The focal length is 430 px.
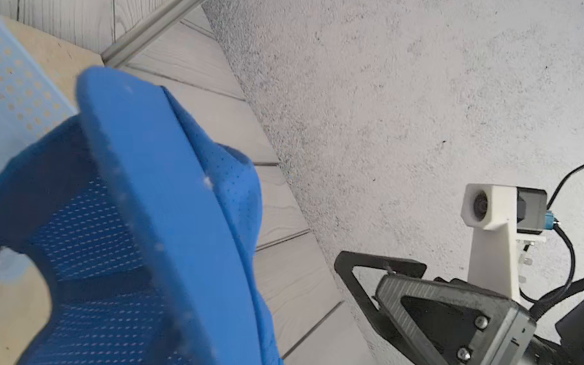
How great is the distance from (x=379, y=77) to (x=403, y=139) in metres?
0.105

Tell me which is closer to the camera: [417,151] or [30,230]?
[30,230]

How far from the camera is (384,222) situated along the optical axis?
0.752m

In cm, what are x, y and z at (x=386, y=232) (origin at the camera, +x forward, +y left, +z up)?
(75.1, -15.6, -8.0)

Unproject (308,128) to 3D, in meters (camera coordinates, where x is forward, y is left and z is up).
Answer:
(0.780, -0.027, 0.087)

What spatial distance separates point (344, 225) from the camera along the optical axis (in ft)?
2.522

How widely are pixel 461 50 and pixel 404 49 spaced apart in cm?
8.6

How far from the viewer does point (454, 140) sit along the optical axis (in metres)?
0.722

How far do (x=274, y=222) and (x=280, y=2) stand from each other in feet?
1.213

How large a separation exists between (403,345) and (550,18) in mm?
584

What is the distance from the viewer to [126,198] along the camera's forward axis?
0.232ft

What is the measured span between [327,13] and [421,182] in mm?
314

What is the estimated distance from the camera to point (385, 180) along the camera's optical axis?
75.0 centimetres

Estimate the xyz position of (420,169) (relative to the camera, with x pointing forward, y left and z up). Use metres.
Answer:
(0.735, -0.206, 0.019)

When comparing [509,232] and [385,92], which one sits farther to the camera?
[385,92]

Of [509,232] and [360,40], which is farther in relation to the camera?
[360,40]

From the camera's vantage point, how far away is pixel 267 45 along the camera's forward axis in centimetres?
79.5

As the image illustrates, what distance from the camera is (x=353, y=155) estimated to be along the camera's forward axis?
2.500ft

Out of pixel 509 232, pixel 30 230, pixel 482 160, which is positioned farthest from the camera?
pixel 482 160

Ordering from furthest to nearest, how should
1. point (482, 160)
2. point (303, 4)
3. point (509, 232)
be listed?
point (303, 4)
point (482, 160)
point (509, 232)

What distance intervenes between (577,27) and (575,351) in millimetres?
523

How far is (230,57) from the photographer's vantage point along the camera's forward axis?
81.3cm

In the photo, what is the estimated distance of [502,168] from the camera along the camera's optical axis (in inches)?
27.76
